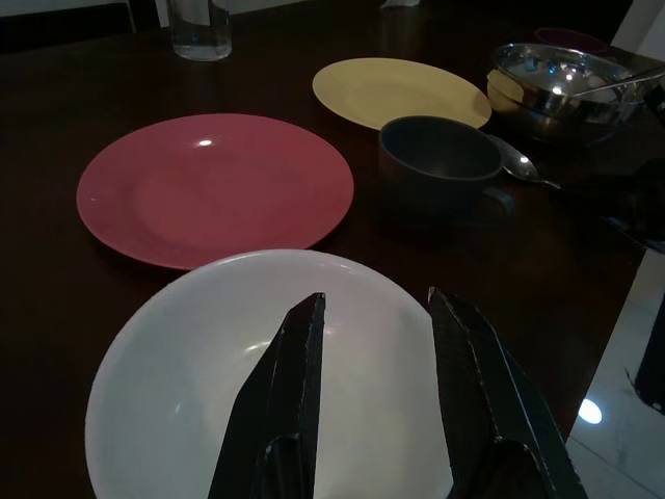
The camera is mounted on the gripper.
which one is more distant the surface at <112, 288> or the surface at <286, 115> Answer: For the surface at <112, 288> versus the surface at <286, 115>, the deeper object is the surface at <286, 115>.
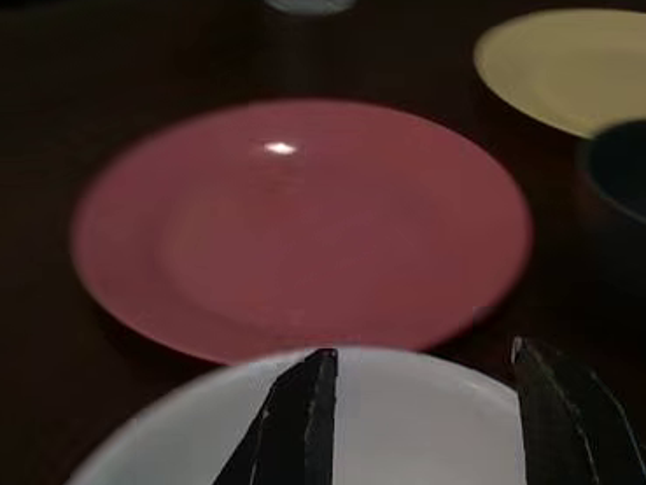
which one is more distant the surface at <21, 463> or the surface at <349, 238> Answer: For the surface at <21, 463> versus the surface at <349, 238>, the deeper object is the surface at <349, 238>.
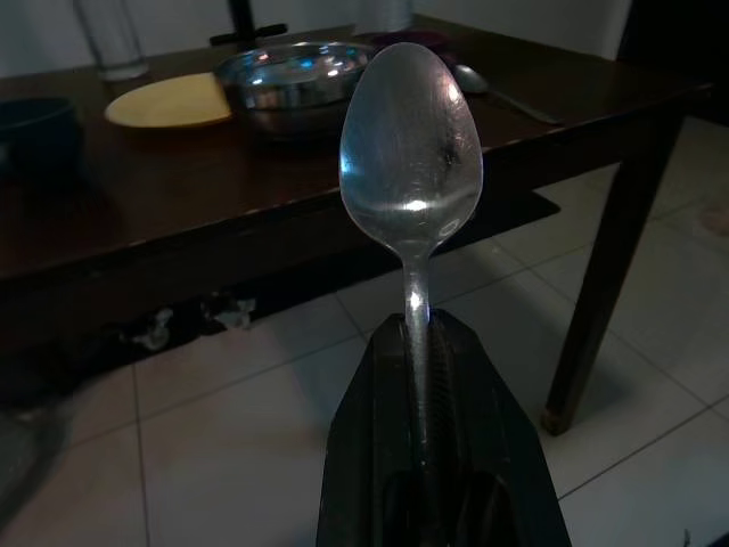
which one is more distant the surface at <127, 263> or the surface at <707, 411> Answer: For the surface at <127, 263> versus the surface at <707, 411>, the deeper object is the surface at <707, 411>.
